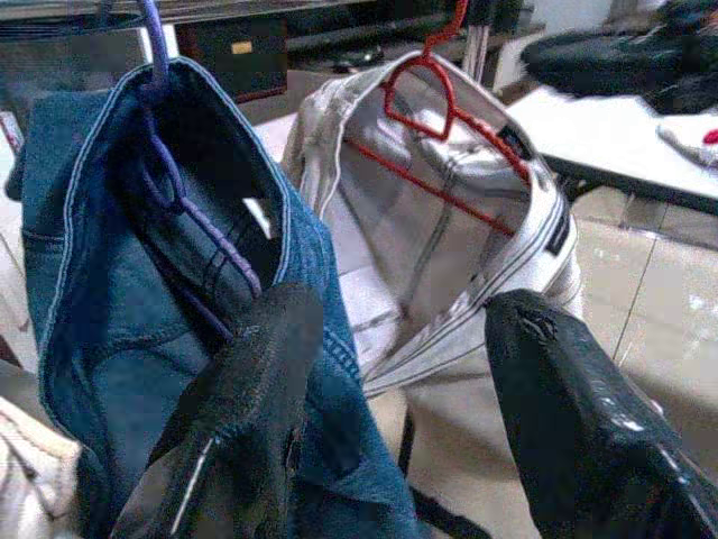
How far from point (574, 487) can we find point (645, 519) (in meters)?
0.01

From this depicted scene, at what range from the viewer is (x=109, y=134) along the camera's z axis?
6.43 inches

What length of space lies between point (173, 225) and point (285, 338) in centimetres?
13.0

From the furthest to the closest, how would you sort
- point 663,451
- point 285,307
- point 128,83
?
point 128,83, point 285,307, point 663,451

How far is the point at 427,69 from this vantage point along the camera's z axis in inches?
14.65

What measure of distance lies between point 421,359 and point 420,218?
0.14 m

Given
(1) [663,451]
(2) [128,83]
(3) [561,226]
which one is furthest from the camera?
(3) [561,226]

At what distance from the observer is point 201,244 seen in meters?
0.18

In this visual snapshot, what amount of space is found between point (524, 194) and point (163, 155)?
0.937 feet

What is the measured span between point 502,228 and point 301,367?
0.33m

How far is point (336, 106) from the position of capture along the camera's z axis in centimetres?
38.7

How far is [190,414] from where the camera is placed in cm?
6.1

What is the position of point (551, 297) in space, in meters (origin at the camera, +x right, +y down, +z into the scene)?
(0.145, 0.022, 0.351)

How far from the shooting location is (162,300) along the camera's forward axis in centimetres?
19.7

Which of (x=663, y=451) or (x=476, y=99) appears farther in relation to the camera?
(x=476, y=99)

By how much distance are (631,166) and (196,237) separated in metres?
0.61

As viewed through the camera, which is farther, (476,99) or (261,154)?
(476,99)

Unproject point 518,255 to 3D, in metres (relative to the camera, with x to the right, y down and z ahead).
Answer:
(0.111, -0.009, 0.325)

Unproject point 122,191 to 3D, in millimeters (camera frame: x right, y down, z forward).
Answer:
(-95, -31, 181)

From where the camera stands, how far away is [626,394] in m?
0.06

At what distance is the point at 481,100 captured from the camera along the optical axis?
366 millimetres

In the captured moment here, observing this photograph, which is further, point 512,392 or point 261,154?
point 261,154

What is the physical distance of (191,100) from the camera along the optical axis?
0.16 metres
